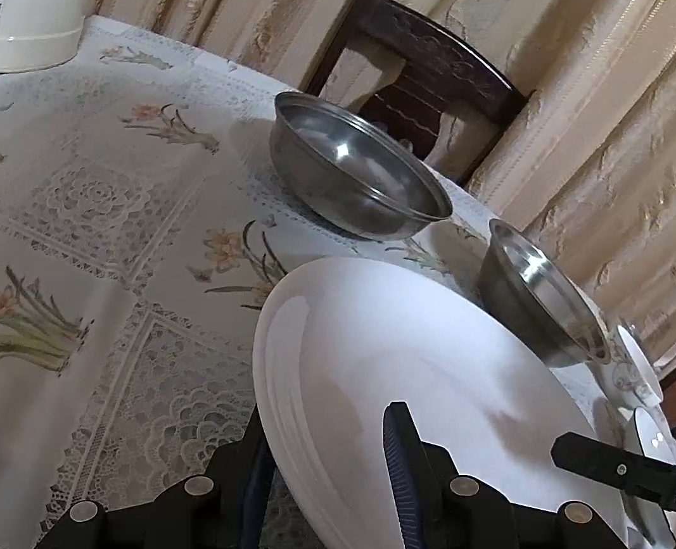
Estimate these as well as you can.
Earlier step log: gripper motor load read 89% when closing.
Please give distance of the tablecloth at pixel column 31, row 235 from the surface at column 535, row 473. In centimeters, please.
approximately 27.5 cm
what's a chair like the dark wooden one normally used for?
Sitting on
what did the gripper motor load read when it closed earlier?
It read 89%.
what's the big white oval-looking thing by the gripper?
It's a white plate, tilted up on its side.
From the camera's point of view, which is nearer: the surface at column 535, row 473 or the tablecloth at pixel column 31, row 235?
the tablecloth at pixel column 31, row 235
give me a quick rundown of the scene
A black gripper is at a white plate tilted up over a table with a floral, lace-patterned cloth. Two metal bowls sit behind it, with some white dishes at the right edge. A dark wooden chair and beige curtains are in the background.
